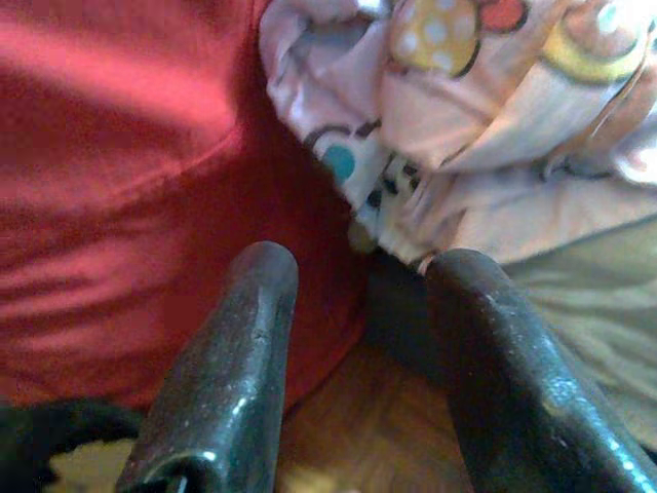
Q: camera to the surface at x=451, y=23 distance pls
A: 23.6 cm
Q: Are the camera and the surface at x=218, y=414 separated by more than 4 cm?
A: Yes
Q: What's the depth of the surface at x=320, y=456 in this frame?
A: 55.2 cm
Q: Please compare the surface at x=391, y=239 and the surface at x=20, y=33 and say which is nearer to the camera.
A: The surface at x=20, y=33
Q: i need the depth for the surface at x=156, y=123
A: 22.5 cm
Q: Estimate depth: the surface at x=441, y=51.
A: 23.7 cm
